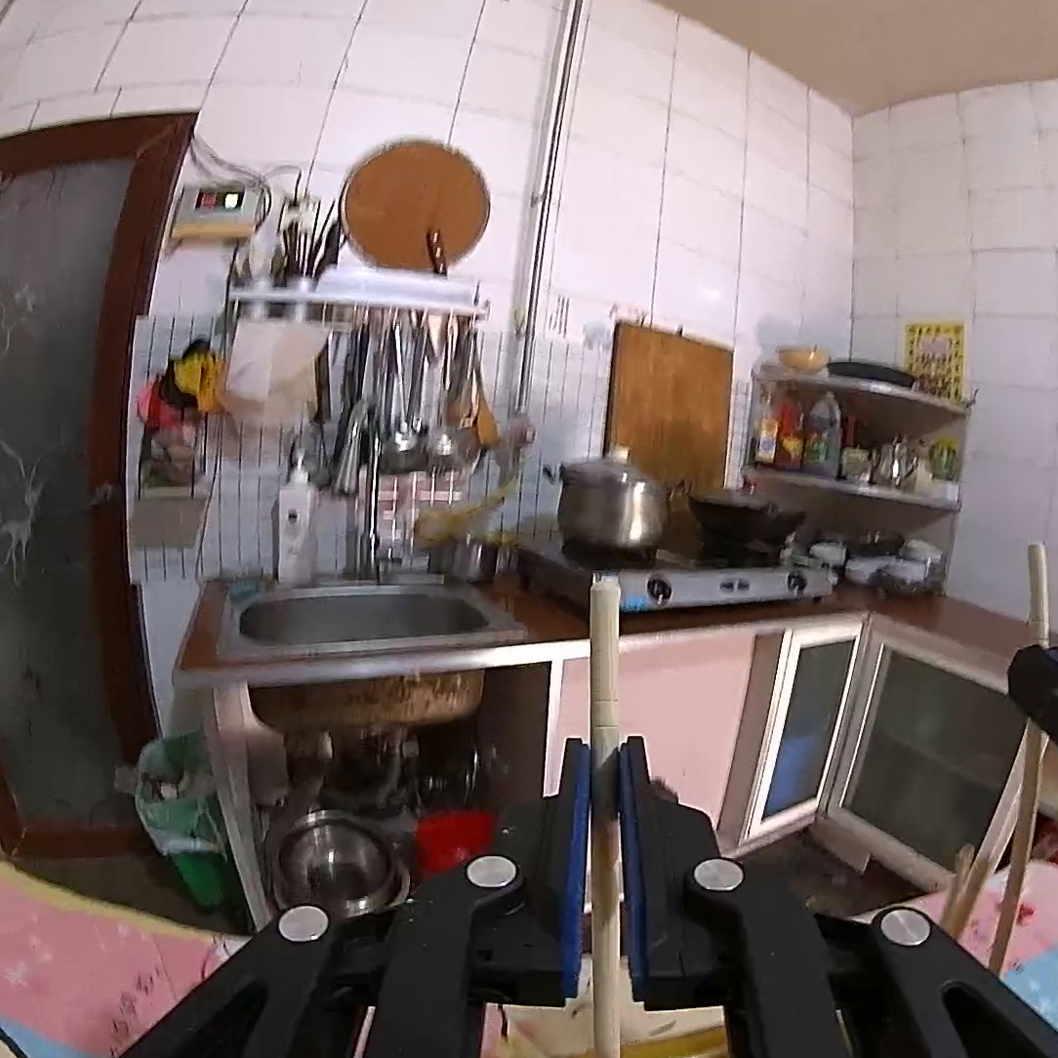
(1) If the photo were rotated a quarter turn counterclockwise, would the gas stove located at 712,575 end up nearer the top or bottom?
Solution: top
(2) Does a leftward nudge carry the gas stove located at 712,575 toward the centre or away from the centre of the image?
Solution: toward the centre
